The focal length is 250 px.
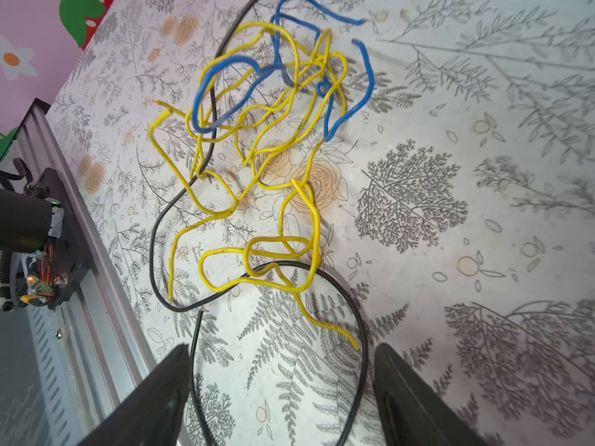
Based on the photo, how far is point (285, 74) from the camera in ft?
0.65

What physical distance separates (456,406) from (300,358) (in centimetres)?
7.9

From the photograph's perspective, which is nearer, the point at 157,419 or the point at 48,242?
the point at 157,419

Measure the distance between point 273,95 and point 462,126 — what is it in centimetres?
13.8

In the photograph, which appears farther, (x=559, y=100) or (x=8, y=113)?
(x=8, y=113)

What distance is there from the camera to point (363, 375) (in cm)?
13.7

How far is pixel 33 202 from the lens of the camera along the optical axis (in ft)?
0.88

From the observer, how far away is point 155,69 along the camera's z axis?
29.1 centimetres

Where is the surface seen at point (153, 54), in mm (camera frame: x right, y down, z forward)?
(-184, -200, 301)

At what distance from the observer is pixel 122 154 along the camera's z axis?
0.28m

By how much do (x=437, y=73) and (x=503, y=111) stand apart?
0.141ft

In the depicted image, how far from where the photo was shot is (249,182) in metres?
0.20

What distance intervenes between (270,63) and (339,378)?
231 mm

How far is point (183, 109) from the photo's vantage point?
0.826ft

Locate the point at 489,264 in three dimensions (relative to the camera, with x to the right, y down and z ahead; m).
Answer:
(0.093, 0.019, 0.129)

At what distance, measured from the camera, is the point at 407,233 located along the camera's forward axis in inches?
5.73

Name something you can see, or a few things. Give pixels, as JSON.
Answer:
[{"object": "black strand", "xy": [362, 332]}]

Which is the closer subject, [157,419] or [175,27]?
[157,419]
